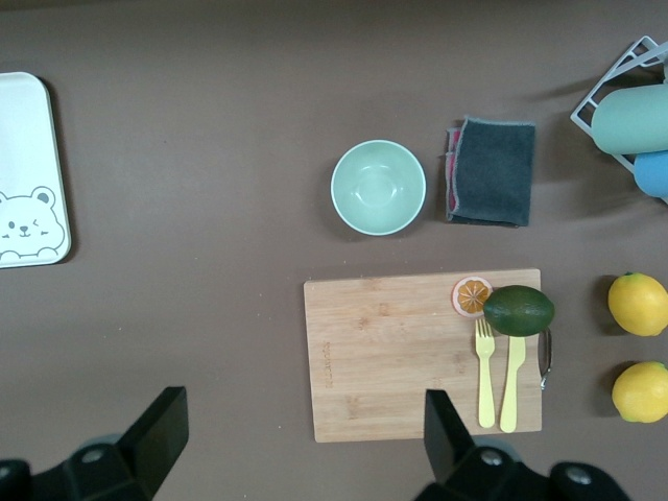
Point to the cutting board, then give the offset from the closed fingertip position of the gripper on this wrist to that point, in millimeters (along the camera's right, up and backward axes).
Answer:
[407,356], offset (111, -87, -406)

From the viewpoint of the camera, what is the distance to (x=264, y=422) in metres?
0.60

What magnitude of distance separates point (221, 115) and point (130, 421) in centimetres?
47.4

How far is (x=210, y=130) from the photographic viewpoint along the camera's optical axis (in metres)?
0.56

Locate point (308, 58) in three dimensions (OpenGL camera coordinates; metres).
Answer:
(-0.039, 0.265, -0.551)

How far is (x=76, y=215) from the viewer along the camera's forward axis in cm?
58.1

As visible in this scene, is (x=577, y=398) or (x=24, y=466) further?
(x=577, y=398)

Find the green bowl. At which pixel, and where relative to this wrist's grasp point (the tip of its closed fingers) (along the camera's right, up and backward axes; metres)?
(378, 187), offset (0.068, 0.148, -0.388)

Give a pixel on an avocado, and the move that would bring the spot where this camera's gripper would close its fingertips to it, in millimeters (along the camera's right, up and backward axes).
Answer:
(519,309), offset (238, -11, -337)

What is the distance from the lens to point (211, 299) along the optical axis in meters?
0.59

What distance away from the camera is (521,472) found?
10.2 cm

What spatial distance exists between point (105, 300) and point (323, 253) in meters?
0.33

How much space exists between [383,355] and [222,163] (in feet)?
1.16

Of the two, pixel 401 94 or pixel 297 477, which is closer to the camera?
pixel 401 94

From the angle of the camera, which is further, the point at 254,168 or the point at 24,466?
the point at 254,168

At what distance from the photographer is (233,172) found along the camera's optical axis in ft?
1.86

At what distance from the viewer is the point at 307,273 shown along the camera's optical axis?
578 mm

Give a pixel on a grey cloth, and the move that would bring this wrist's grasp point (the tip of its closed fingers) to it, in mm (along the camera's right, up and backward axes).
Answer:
(491,170), offset (217, 169, -375)

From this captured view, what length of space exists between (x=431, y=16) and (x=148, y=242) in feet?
1.65

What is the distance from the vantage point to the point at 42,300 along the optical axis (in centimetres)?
59.4

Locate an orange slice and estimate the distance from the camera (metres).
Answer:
[472, 295], 0.554 metres

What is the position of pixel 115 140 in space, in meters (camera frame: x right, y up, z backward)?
(-0.314, 0.159, -0.569)
